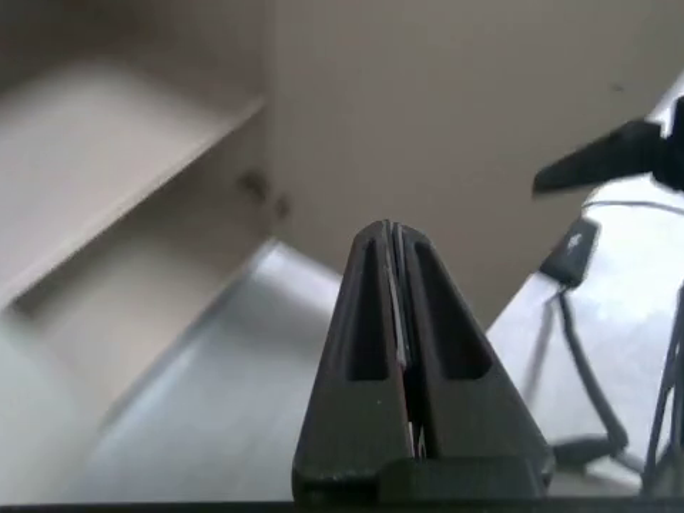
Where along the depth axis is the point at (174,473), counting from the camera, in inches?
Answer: Maybe 26.6 inches.
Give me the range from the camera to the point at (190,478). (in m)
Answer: The point at (190,478) sits about 0.676 meters away.
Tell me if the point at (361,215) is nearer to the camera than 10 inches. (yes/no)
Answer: no
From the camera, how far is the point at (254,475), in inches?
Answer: 27.4 inches.
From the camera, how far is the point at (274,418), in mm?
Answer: Estimated at 746 millimeters.
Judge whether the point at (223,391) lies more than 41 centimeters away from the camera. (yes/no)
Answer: yes
